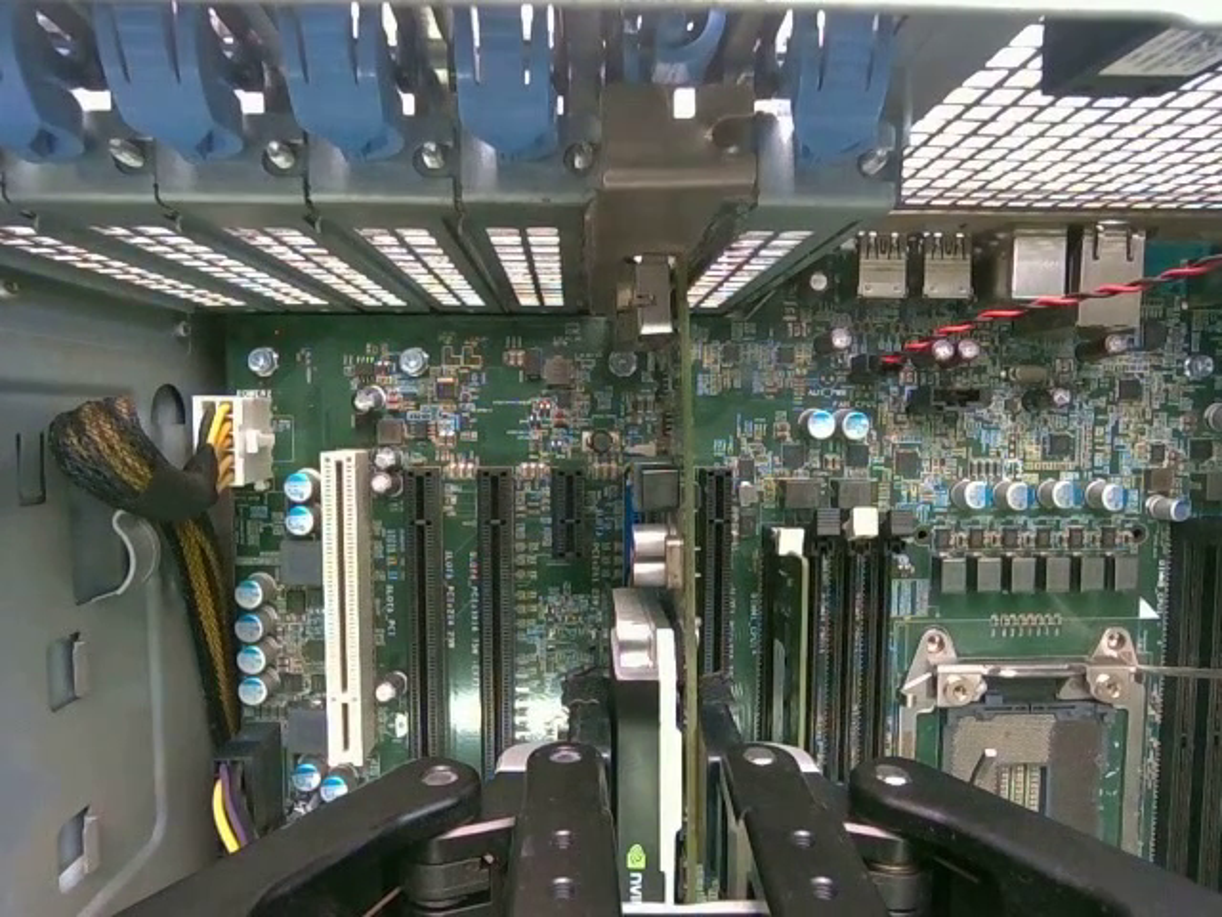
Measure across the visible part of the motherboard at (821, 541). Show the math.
Real size ≈ 28.5 cm
Opposite edges: (235, 514), (1207, 559)
Apparent size = √((1207 − 235)² + (559 − 514)²) = 973 px
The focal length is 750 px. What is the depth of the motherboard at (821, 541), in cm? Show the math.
Distance = focal length × real size ÷ apparent size = 750 × 28.5 ÷ 973 = 22.0 cm
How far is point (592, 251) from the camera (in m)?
0.13
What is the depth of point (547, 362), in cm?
21.2
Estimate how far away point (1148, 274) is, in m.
0.21
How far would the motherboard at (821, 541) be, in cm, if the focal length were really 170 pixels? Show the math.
Distance = focal length × real size ÷ apparent size = 170 × 28.5 ÷ 973 = 5.0 cm
